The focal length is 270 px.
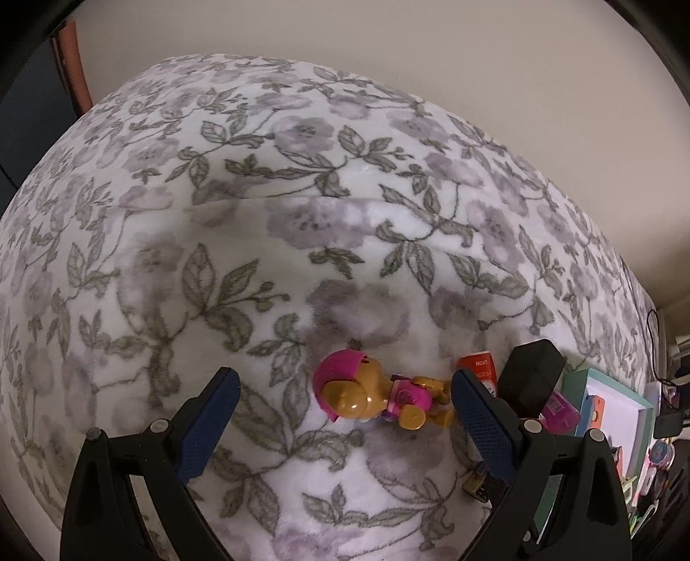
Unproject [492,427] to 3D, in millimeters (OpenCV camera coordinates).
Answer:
(51, 45, 72)

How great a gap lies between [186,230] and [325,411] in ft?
0.520

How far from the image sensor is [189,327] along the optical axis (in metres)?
0.149

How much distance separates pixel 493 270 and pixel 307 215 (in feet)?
0.507

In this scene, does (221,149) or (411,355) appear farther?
(221,149)

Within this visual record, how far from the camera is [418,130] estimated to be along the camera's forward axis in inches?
9.99

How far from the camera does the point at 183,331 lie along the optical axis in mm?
147

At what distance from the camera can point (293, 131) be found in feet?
0.736

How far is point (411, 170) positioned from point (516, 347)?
182mm

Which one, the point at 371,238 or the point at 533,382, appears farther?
the point at 371,238

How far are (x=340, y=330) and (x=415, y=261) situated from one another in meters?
0.075

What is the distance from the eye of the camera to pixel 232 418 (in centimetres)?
13.5

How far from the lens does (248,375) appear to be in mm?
146

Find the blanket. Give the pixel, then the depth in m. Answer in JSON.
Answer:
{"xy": [302, 194], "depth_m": 0.196}

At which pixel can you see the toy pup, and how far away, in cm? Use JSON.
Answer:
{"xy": [380, 399], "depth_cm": 12.0}

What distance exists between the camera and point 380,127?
245 mm

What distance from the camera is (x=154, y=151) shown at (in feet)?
0.644

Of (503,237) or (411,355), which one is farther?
(503,237)

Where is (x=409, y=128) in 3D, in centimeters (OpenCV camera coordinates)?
(7.5, -19.2, 25.3)
